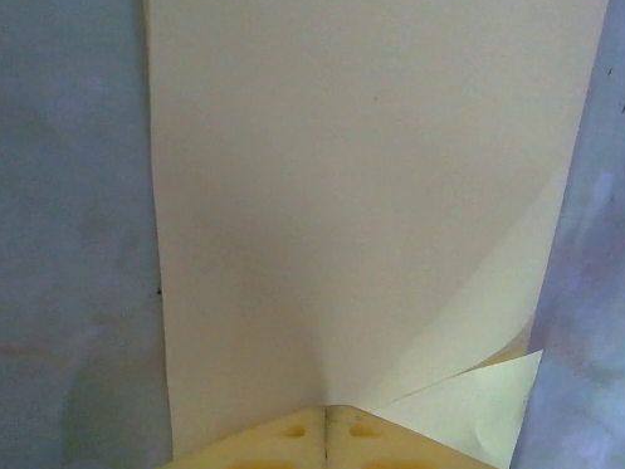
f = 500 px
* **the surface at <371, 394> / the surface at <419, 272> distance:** 27 mm.
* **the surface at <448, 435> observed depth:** 125 mm.
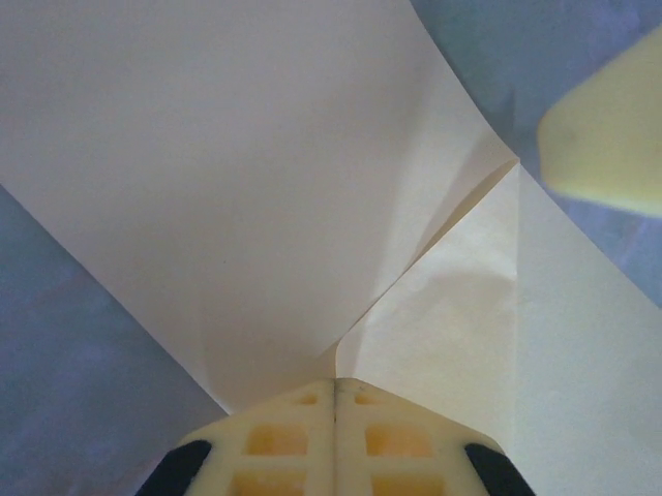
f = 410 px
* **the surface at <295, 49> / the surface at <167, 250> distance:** 55 mm.
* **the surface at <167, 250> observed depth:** 86 mm.
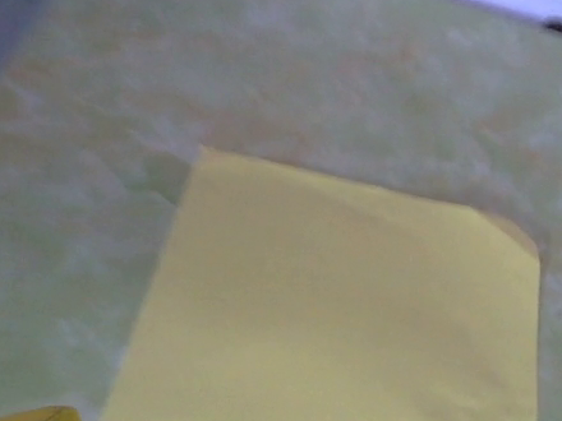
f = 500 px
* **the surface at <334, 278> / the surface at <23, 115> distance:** 192 mm.
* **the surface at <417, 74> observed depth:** 331 mm.
